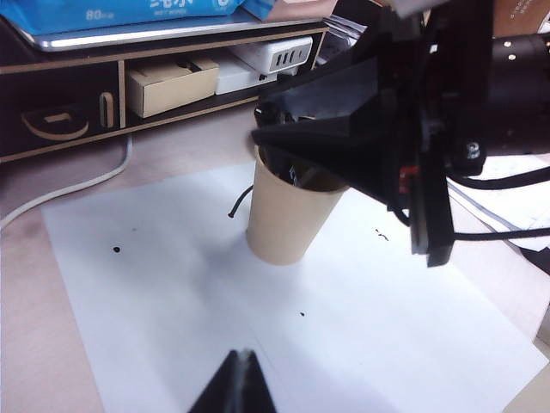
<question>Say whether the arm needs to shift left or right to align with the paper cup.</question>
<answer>right</answer>
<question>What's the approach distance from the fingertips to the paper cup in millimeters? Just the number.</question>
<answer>173</answer>
